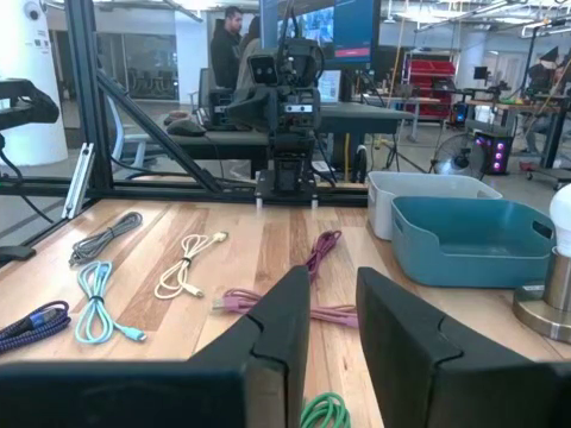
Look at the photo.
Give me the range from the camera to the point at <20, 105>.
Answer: roughly 80.6 cm
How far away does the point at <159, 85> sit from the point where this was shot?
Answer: roughly 454.3 cm
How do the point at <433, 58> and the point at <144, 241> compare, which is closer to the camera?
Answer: the point at <144, 241>
